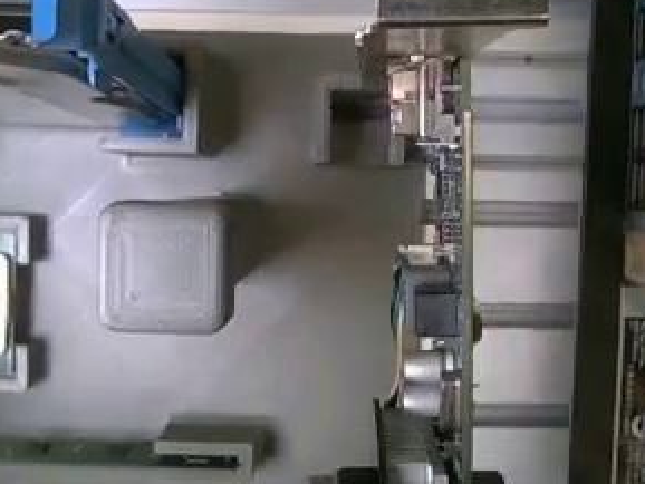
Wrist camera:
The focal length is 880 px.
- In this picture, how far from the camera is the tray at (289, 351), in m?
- 0.339 metres.
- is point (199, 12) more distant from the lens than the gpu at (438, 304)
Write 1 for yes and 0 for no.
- 1
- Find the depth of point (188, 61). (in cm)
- 29.3 centimetres.
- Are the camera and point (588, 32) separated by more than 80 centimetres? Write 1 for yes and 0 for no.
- 0
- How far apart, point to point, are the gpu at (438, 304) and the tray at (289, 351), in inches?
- 7.7 inches.
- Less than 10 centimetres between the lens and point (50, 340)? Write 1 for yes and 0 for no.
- 0
